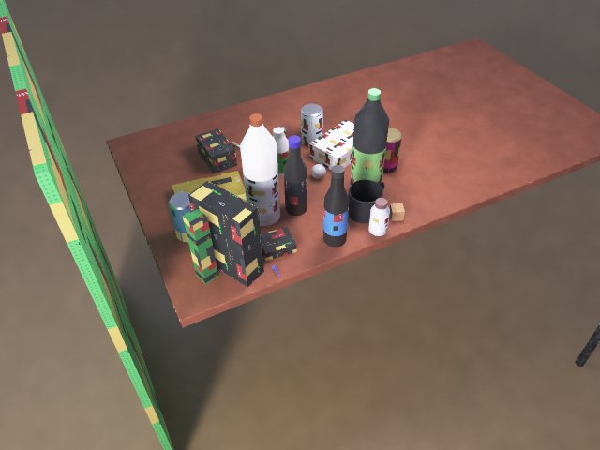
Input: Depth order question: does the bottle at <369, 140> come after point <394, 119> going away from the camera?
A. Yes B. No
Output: B. No
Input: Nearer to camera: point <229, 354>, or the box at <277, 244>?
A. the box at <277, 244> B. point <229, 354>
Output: A. the box at <277, 244>
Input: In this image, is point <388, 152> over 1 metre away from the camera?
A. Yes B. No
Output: A. Yes
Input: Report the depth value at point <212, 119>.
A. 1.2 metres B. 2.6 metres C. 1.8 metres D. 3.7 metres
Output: C. 1.8 metres
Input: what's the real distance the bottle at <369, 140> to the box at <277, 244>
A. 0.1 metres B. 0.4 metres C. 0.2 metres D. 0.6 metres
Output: B. 0.4 metres
